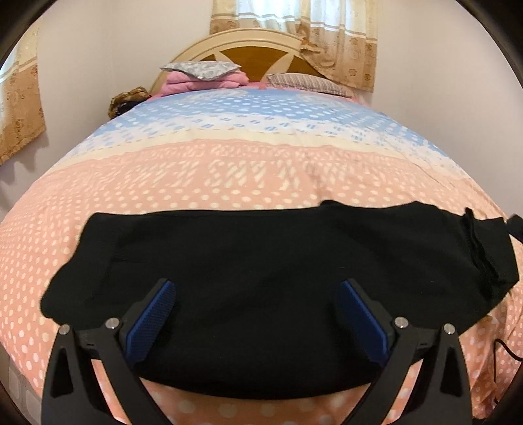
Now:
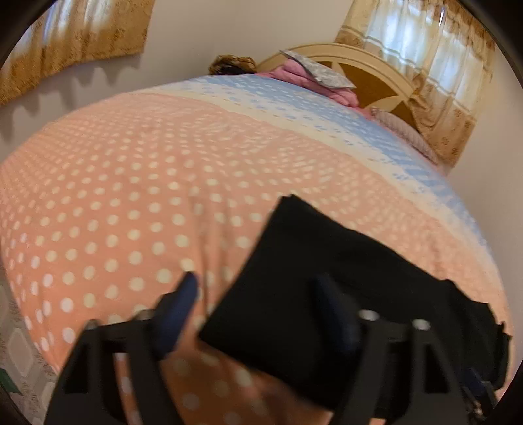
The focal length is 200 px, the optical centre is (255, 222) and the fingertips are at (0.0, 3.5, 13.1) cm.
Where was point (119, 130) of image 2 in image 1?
[27, 220]
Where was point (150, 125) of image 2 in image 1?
[44, 205]
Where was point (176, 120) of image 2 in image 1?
[60, 191]
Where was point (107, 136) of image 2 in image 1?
[22, 228]
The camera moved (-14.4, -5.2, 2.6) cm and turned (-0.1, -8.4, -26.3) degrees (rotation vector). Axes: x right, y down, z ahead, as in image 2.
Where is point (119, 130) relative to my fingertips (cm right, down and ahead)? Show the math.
Match in image 1: (27, 220)
Lens distortion: too large to triangulate
Depth by eye ≈ 19.9 cm
Right of the camera ≈ -18.0 cm
Down from the camera ≈ -12.1 cm
From the fingertips = (right, down, depth) - fingertips = (-18.0, -12.1, 19.9) - (0.0, 3.5, 13.1) = (-18.0, -15.6, 6.8) cm
If I closed now, would that point be between the fingertips? no
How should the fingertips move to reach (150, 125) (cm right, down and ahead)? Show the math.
Match in image 1: (44, 205)
Lens distortion: too large to triangulate
Depth by eye ≈ 22.4 cm
Right of the camera ≈ -14.3 cm
Down from the camera ≈ -13.4 cm
From the fingertips = (right, down, depth) - fingertips = (-14.3, -13.4, 22.4) - (0.0, 3.5, 13.1) = (-14.3, -16.9, 9.3) cm
If I closed now, would that point be between the fingertips? no
